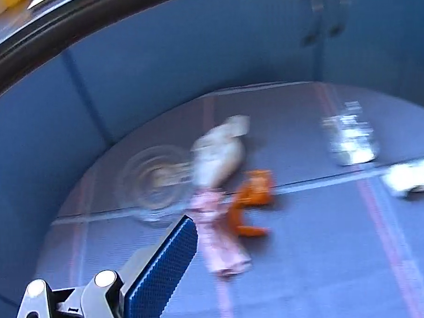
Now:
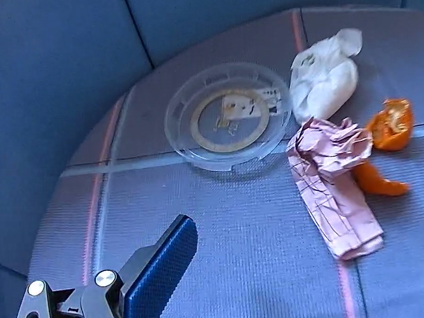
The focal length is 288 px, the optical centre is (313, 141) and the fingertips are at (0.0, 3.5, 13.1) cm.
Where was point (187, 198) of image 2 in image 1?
[133, 239]
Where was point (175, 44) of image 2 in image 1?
[124, 127]
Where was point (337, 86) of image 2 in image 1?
[223, 162]
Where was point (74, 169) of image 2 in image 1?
[61, 219]
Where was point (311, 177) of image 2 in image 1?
[202, 225]
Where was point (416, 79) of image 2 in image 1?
[293, 146]
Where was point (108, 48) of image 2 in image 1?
[76, 134]
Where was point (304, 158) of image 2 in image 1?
[197, 213]
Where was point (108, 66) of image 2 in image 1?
[77, 146]
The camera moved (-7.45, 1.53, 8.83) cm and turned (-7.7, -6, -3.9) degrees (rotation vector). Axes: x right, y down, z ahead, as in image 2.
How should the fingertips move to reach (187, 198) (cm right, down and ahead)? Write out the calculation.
Same point in image 1: (133, 239)
Lens distortion: too large to triangulate
Depth ≈ 16.2 cm
Right of the camera ≈ -7.7 cm
Down from the camera ≈ 3.5 cm
Offset = (right, down, depth) - fingertips = (-7.7, 3.5, 16.2) - (0.0, 3.5, 13.1) = (-7.7, 0.0, 3.1) cm
Between the fingers? no
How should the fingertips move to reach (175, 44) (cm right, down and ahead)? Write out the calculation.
Same point in image 1: (124, 127)
Lens distortion: too large to triangulate
Depth ≈ 23.5 cm
Right of the camera ≈ -12.8 cm
Down from the camera ≈ -9.0 cm
Offset = (right, down, depth) - fingertips = (-12.8, -9.0, 23.5) - (0.0, 3.5, 13.1) = (-12.8, -12.5, 10.4) cm
Between the fingers? no
